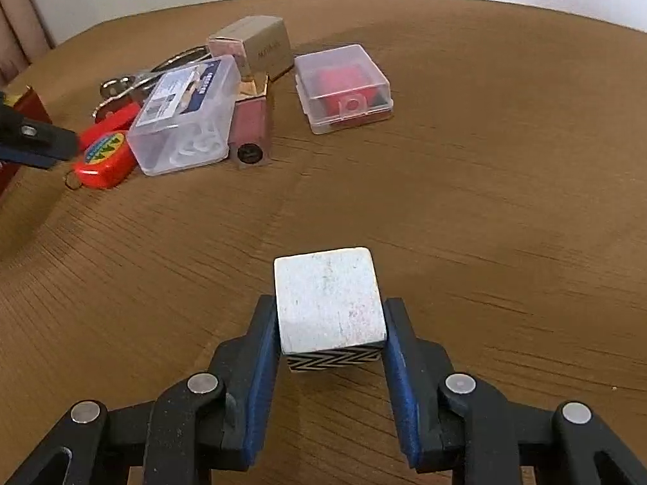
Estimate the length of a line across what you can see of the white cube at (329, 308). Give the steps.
Actual size ≈ 2.9 cm
Edges: (278, 316), (380, 302)
Size in pixels = √((380 - 278)² + (316 - 302)²) = 103 px
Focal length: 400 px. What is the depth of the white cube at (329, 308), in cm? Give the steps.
Distance from the camera = focal length · actual size / size in pixels = 400 · 2.9 / 103 = 11.3 cm
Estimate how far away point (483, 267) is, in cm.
15.1
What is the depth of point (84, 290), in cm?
18.0
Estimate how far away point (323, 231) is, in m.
0.179
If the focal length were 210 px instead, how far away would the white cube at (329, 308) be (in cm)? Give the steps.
Distance from the camera = focal length · actual size / size in pixels = 210 · 2.9 / 103 = 5.9 cm
